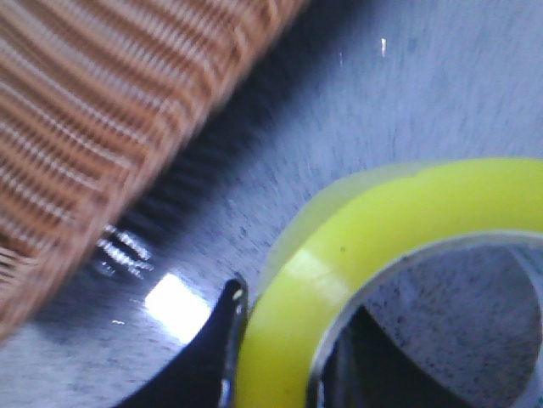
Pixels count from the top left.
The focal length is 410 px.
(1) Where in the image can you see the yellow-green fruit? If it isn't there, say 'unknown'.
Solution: unknown
(2) How far are the point at column 69, row 327 and the tape located at column 355, row 263 from each other? Use a full sentence. If it isn't there, say 'unknown'.
Solution: Taking depth into account, the point at column 69, row 327 and the tape located at column 355, row 263 are 19.0cm apart.
